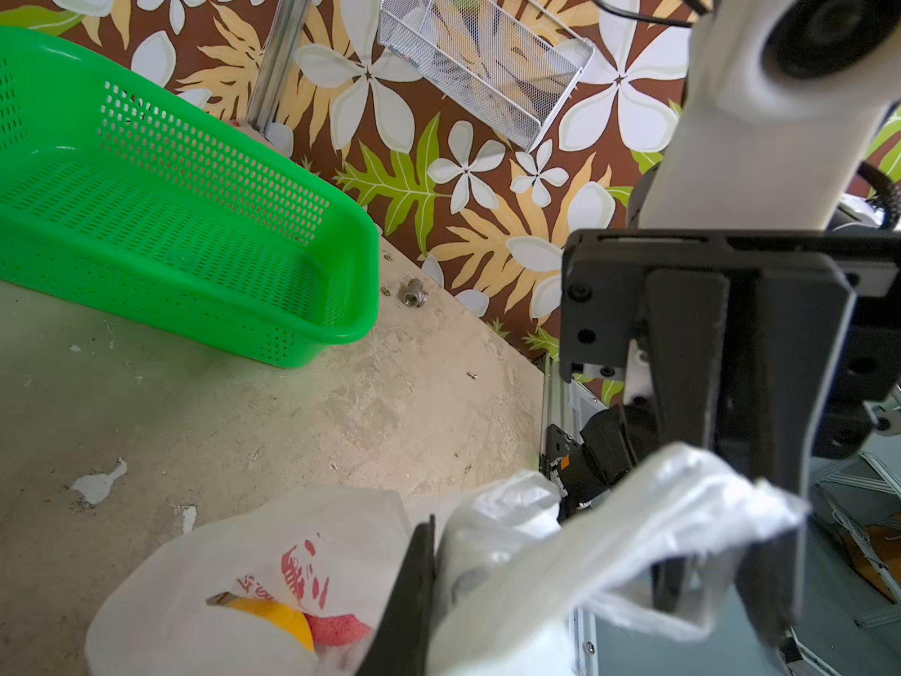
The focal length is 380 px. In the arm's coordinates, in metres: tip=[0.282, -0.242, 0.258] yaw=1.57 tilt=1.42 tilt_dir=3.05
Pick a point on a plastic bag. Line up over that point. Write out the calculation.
Plastic bag: at (495, 637)
Where the gripper would land: below the picture
Error right in the picture ≈ -0.007 m
Error up in the picture ≈ -0.025 m (measured parallel to the ground, though from here the point appears above the landing spot)
Picture right, in the arm's axes = (cos(yaw), sin(yaw)) = (cos(1.57), sin(1.57)) = (0.001, 1.000)
Picture up, in the arm's axes = (-sin(yaw), cos(yaw)) = (-1.000, 0.001)
Move = error right · picture right + error up · picture up = -0.007 · (0.001, 1.000) + (-0.025) · (-1.000, 0.001) = (0.025, -0.007) m
Goal = tip + move = (0.282, -0.242) + (0.025, -0.007) = (0.307, -0.249) m
Length of the move = √(0.025² + (-0.007)²) = 0.026 m
Lined up already (within 0.02 m)? 0.026 ≥ 0.02, so no
